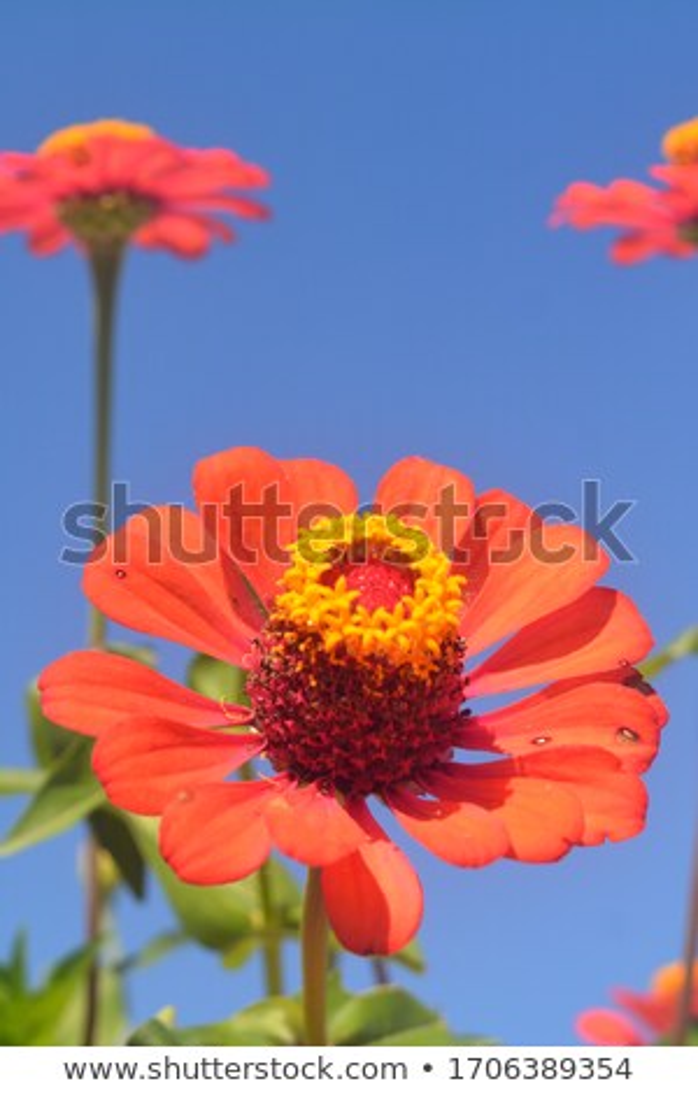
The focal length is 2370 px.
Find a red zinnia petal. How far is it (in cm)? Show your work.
Location: (124, 694)
Edge pixels: (40, 682), (250, 712)
Size in the image = sqrt((250 - 40)**2 + (712 - 682)**2) = 212 px
Physical size ~ 2.2 cm
Distance = focal length * physical size / size in the image = 2370 * 2.2 / 212 = 24.6 cm
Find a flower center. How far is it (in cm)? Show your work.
Location: (361, 656)
Edge pixels: (343, 794), (378, 517)
Size in the image = sqrt((378 - 343)**2 + (794 - 517)**2) = 279 px
Physical size ~ 3.1 cm
Distance = focal length * physical size / size in the image = 2370 * 3.1 / 279 = 26.3 cm
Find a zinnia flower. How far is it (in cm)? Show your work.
Location: (366, 682)
Edge pixels: (54, 663), (664, 719)
Size in the image = sqrt((664 - 54)**2 + (719 - 663)**2) = 613 px
Physical size ~ 6.7 cm
Distance = focal length * physical size / size in the image = 2370 * 6.7 / 613 = 25.9 cm
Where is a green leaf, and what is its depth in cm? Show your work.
Location: (222, 901)
Edge pixels: (129, 824), (294, 931)
Size in the image = sqrt((294 - 129)**2 + (931 - 824)**2) = 197 px
Physical size ~ 2.6 cm
Distance = focal length * physical size / size in the image = 2370 * 2.6 / 197 = 31.3 cm
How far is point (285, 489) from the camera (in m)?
0.271
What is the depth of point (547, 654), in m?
0.266
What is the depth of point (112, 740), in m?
0.240
